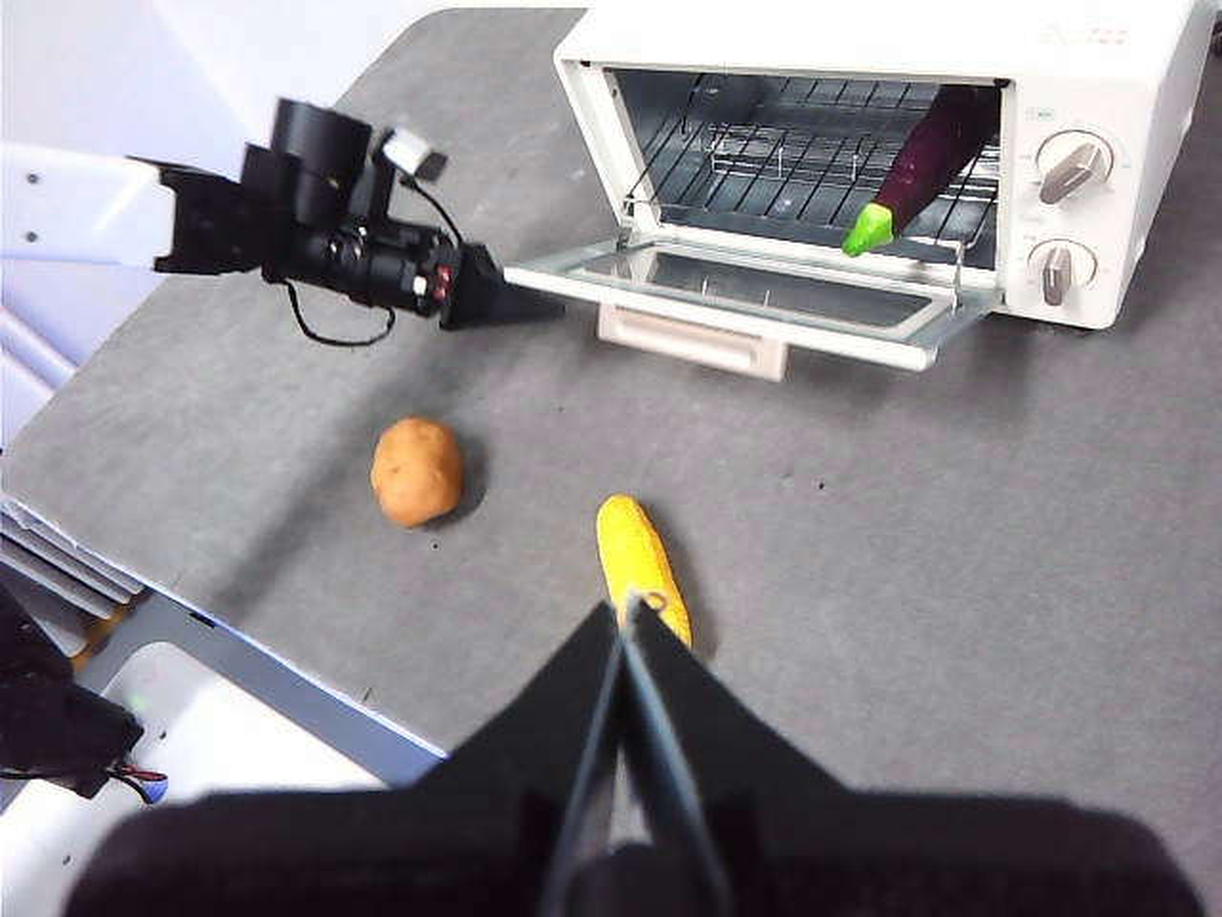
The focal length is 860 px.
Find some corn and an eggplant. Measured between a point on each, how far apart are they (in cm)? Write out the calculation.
Corn: pixel (634, 562), depth: about 52.2 cm
Eggplant: pixel (961, 119), depth: about 52.6 cm
Offset in the image plane: about 33.5 cm
Depth offset = 52.6 - 52.2 = 0.4 cm
Straight-line distance = sqrt(offset in the image plane^2 + depth offset^2) = sqrt(33.5^2 + 0.4^2) = 33.5 cm
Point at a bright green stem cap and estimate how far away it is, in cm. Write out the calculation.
Pixel: (871, 230)
Edges: (860, 253), (886, 208)
Size in pixels = sqrt((886 - 860)^2 + (253 - 208)^2) = 52 px
True size: about 3.1 cm
Distance = focal length * true size / size in pixels = 860 * 3.1 / 52 = 51.3 cm
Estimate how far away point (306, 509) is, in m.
0.688
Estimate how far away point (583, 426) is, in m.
0.650
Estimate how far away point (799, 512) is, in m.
0.555
